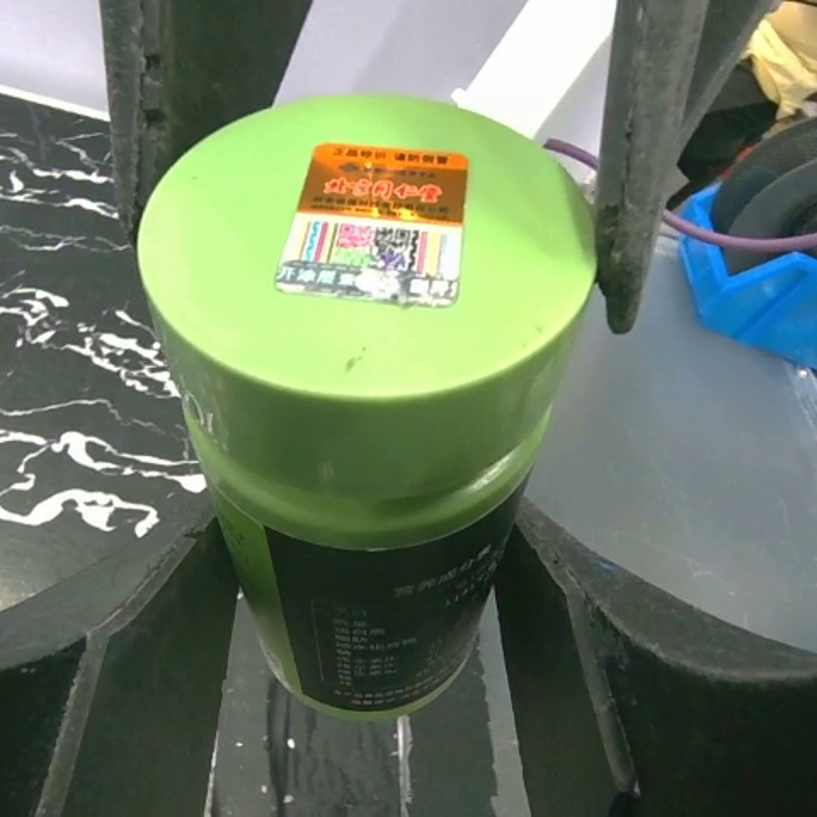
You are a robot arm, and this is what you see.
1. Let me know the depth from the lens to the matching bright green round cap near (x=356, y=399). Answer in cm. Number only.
6.6
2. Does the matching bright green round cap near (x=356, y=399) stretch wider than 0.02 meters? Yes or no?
Yes.
